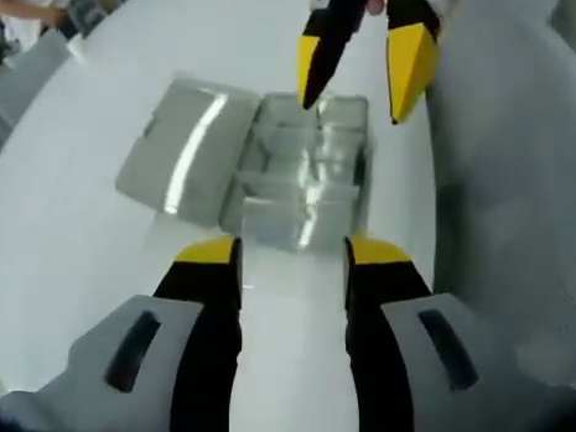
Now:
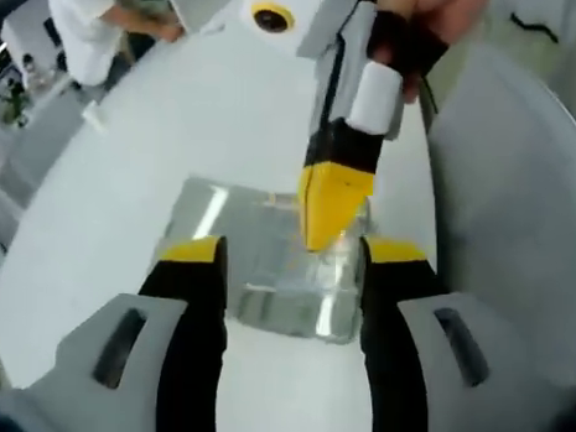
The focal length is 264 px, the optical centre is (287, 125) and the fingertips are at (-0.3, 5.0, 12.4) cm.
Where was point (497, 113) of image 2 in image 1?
[498, 50]
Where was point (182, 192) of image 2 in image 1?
[167, 94]
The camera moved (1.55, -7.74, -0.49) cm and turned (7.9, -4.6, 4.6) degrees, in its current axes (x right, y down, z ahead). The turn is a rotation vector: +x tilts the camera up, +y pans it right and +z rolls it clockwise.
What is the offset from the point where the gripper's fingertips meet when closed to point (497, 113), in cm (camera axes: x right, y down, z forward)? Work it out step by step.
Same point in image 1: (498, 50)
Lens distortion: too large to triangulate
Estimated depth ≈ 21.6 cm
Right of the camera ≈ 22.6 cm
Down from the camera ≈ -1.3 cm
From the fingertips = (right, down, depth) − fingertips = (22.6, -1.3, 21.6) − (-0.3, 5.0, 12.4) = (22.9, -6.3, 9.2) cm
Between the fingers? no
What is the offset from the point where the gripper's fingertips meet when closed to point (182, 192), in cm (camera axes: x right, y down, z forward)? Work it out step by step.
Same point in image 1: (167, 94)
Lens distortion: too large to triangulate
Estimated depth ≈ 32.1 cm
Right of the camera ≈ -13.8 cm
Down from the camera ≈ 8.8 cm
From the fingertips = (right, down, depth) − fingertips = (-13.8, 8.8, 32.1) − (-0.3, 5.0, 12.4) = (-13.5, 3.8, 19.7) cm
Between the fingers? no
